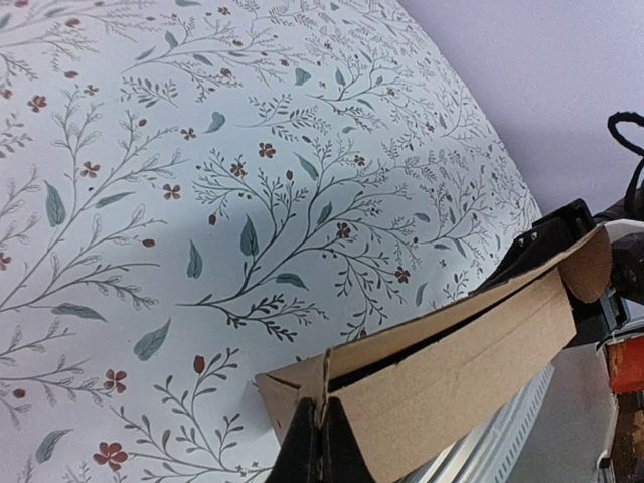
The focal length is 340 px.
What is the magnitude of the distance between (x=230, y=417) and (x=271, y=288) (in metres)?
0.095

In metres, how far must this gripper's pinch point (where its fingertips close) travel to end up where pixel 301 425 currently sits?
0.018

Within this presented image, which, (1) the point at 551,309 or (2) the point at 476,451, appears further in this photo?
(2) the point at 476,451

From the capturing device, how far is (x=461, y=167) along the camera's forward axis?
1.517ft

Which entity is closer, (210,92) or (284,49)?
(210,92)

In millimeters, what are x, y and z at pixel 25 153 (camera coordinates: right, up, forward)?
(-204, 58, 174)

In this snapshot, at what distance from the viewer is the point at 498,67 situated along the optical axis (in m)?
0.604

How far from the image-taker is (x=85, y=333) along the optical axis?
16.5cm

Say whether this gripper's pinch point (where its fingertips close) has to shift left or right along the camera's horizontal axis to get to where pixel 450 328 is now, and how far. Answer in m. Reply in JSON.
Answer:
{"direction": "right", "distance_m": 0.059}

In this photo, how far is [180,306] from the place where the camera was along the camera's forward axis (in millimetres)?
204

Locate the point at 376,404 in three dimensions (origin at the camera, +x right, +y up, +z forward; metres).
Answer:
(0.022, -0.063, 0.117)

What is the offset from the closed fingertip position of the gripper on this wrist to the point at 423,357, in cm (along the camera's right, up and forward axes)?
(4.2, 0.4, 3.6)

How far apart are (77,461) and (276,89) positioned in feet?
1.138

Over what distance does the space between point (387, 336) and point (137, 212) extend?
0.180 m

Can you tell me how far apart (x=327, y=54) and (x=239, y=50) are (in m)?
0.127

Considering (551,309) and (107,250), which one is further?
(107,250)

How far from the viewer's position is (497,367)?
0.463 ft

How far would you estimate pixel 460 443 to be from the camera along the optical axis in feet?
0.924

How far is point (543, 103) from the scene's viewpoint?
1.847ft

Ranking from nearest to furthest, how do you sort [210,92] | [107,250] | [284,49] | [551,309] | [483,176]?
[551,309]
[107,250]
[210,92]
[284,49]
[483,176]

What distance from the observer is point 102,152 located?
0.680ft

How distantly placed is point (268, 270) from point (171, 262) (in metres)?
0.070

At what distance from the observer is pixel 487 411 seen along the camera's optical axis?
0.133 meters

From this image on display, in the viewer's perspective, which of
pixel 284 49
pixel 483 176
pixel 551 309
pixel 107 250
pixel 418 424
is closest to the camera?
pixel 418 424

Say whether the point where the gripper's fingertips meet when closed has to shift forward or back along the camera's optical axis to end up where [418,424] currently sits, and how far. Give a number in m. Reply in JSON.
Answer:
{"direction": "forward", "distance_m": 0.027}

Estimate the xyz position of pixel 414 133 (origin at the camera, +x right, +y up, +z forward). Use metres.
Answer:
(0.125, 0.136, 0.426)

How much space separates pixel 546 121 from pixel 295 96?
1.826 ft
